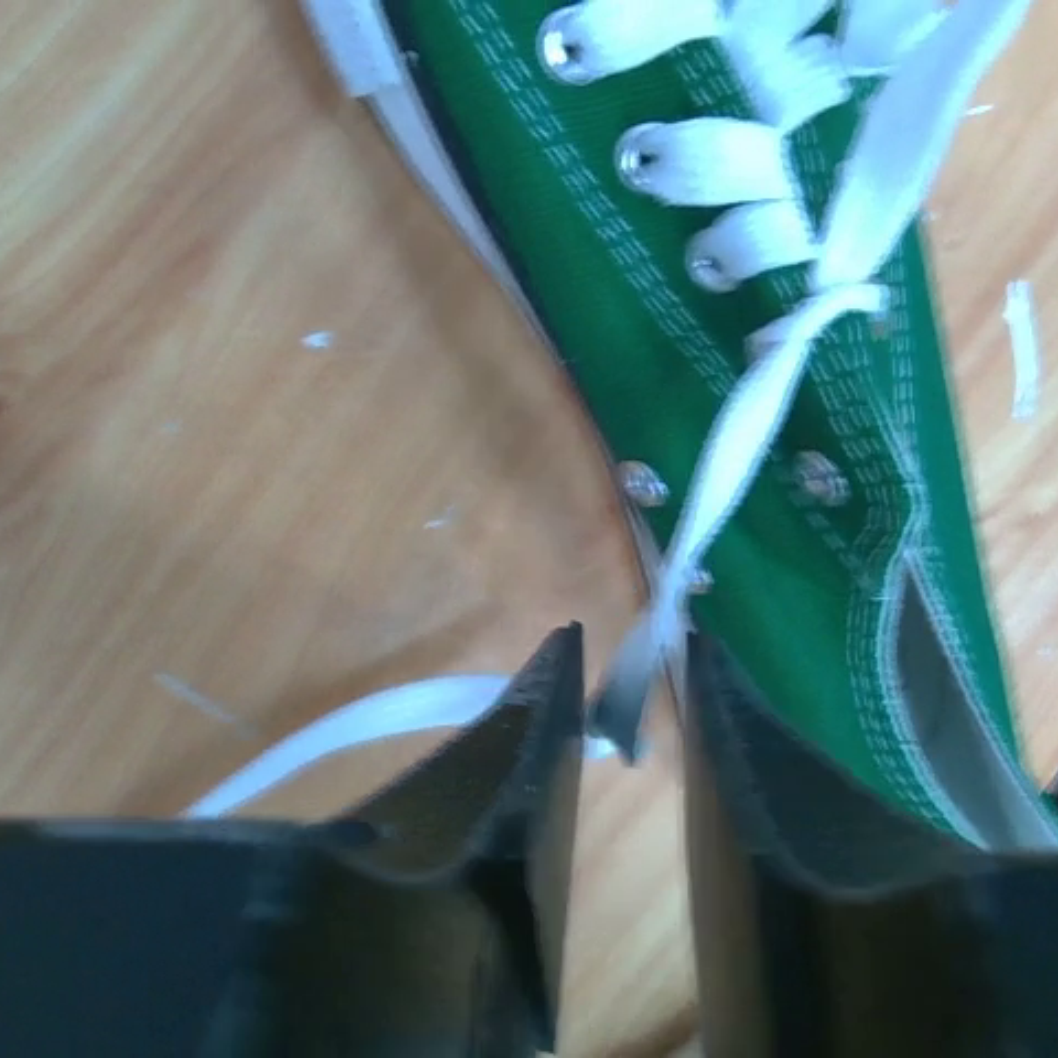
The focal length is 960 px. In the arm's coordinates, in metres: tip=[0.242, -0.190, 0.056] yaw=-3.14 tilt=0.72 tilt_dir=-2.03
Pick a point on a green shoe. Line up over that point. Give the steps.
Green shoe: pixel (673, 153)
Going straight down, the gripper lands at: (542, 564)
Offset right in the image ≈ 0.001 m
Offset up in the image ≈ 0.072 m
Image right, in the arm's axes = (cos(yaw), sin(yaw)) = (cos(-3.14), sin(-3.14)) = (-1.000, -0.002)
Image up, in the arm's axes = (-sin(yaw), cos(yaw)) = (0.002, -1.000)
Move = offset right × image right + offset up × image up = 0.001 × (-1.000, -0.002) + 0.072 × (0.002, -1.000) = (-0.001, -0.072) m
Goal = tip + move = (0.242, -0.190) + (-0.001, -0.072) = (0.241, -0.262) m
Length of the move = √((-0.001)² + (-0.072)²) = 0.072 m
Lined up before moving (within 0.02 m)? 0.072 ≥ 0.02, so no
